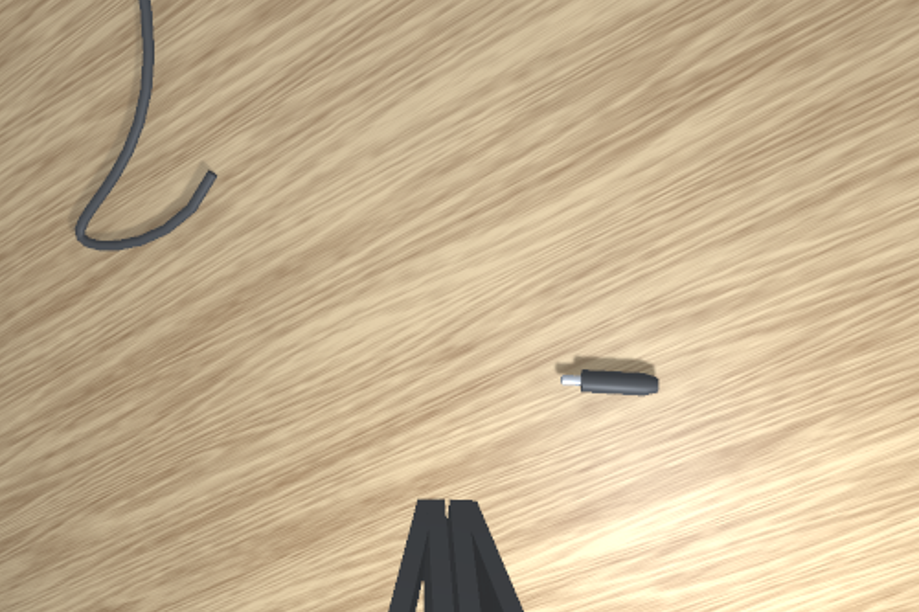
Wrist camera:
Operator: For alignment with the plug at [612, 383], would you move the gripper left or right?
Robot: right
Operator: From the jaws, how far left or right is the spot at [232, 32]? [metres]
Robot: 0.094 left
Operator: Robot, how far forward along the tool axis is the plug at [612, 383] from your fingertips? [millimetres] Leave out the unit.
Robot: 214
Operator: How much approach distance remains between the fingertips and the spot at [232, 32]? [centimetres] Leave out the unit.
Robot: 32.4
